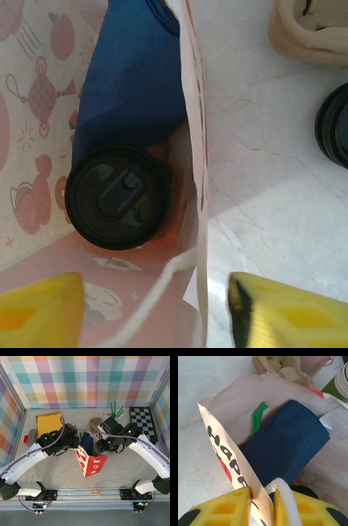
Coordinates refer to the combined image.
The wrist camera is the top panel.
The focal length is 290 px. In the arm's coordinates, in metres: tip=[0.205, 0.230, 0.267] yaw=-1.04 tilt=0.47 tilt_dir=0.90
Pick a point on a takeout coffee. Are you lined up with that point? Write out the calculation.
Takeout coffee: at (117, 196)
Spot straight below the gripper: (194, 201)
Gap right in the picture: about -0.056 m
Gap up in the picture: about 0.017 m
Picture right, in the arm's axes = (cos(yaw), sin(yaw)) = (cos(-1.04), sin(-1.04)) = (0.506, -0.862)
Picture up, in the arm's axes = (-sin(yaw), cos(yaw)) = (0.862, 0.506)
Move = gap right * picture right + gap up * picture up = -0.056 * (0.506, -0.862) + 0.017 * (0.862, 0.506) = (-0.014, 0.057) m
Goal = tip + move = (0.205, 0.230) + (-0.014, 0.057) = (0.191, 0.287) m
Distance to move = sqrt((-0.014)^2 + 0.057^2) = 0.059 m
Lined up (within 0.02 m)? 0.059 >= 0.02, so no
